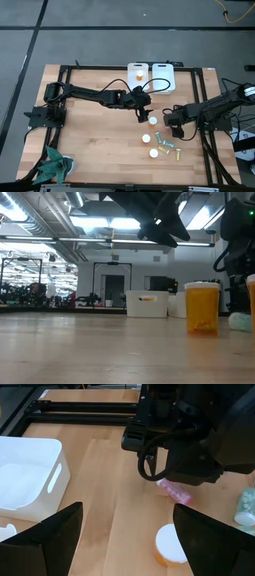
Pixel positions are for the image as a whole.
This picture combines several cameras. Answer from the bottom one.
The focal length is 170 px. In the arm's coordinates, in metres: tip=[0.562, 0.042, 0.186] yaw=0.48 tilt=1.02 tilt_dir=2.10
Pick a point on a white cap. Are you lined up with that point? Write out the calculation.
White cap: pixel (171, 544)
Spot straight below the gripper: (131, 572)
Gap right in the picture ≈ 0.049 m
Gap up in the picture ≈ 0.016 m
Picture right, in the arm's axes = (cos(yaw), sin(yaw)) = (cos(0.48), sin(0.48)) = (0.887, 0.462)
Picture up, in the arm's axes = (-sin(yaw), cos(yaw)) = (-0.462, 0.887)
Move = gap right × picture right + gap up × picture up = 0.049 × (0.887, 0.462) + 0.016 × (-0.462, 0.887) = (0.036, 0.037) m
New position = tip + move = (0.562, 0.042) + (0.036, 0.037) = (0.598, 0.079) m
Distance to move = √(0.036² + 0.037²) = 0.052 m
Lined up (within 0.02 m)? 0.052 ≥ 0.02, so no
